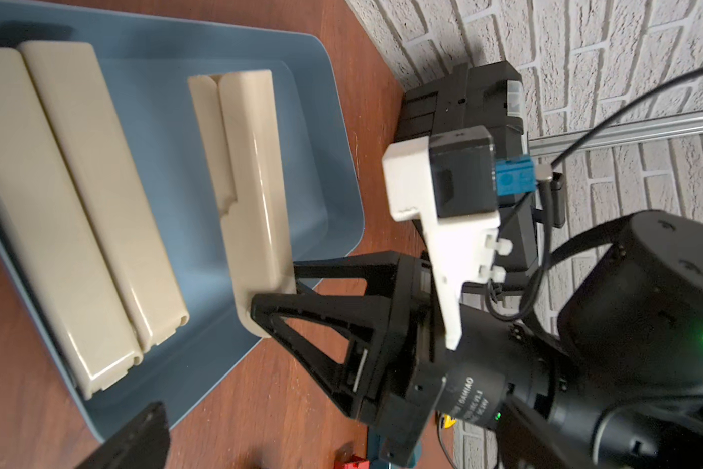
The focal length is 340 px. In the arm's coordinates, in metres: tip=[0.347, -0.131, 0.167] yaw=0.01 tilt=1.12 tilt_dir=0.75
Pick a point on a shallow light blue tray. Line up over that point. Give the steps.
Shallow light blue tray: at (317, 79)
Spot straight below the gripper: (120, 357)
Gap right in the image ≈ 0.156 m
Gap up in the image ≈ 0.215 m
Image right, in the arm's axes = (cos(yaw), sin(yaw)) = (cos(0.01), sin(0.01)) = (1.000, 0.010)
Image up, in the arm's axes = (-sin(yaw), cos(yaw)) = (-0.010, 1.000)
Move = gap right * image right + gap up * image up = 0.156 * (1.000, 0.010) + 0.215 * (-0.010, 1.000) = (0.154, 0.217) m
Goal = tip + move = (0.347, -0.131) + (0.154, 0.217) = (0.501, 0.086) m
Distance to move = sqrt(0.154^2 + 0.217^2) = 0.266 m
Lined up before moving (within 0.02 m)? 0.266 >= 0.02, so no
